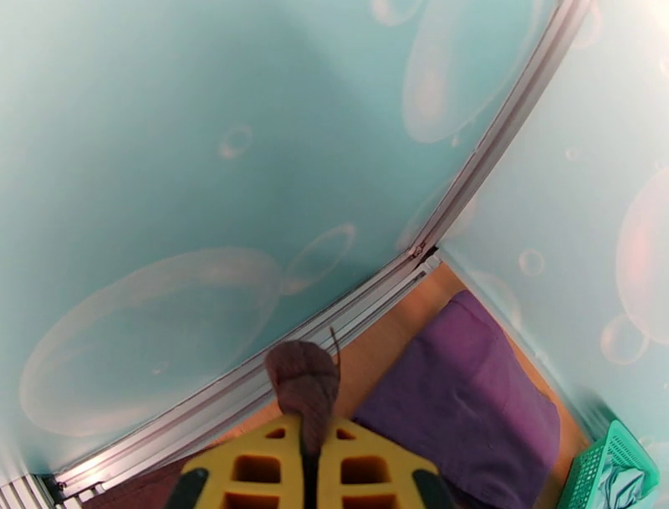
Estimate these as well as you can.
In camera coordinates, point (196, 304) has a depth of 10.1 inches.
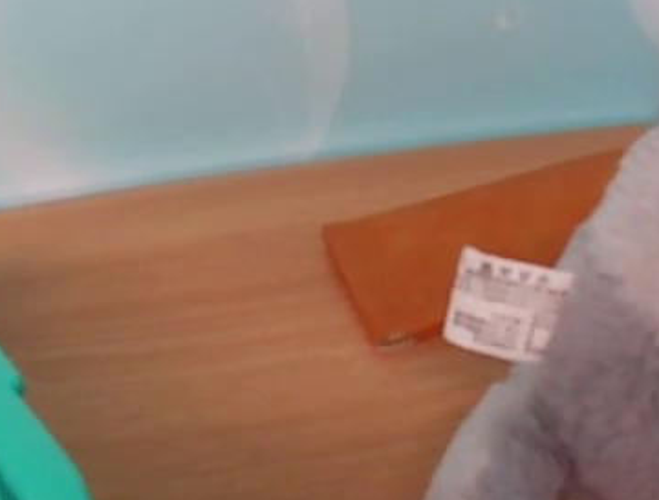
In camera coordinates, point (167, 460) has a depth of 10.8 inches.
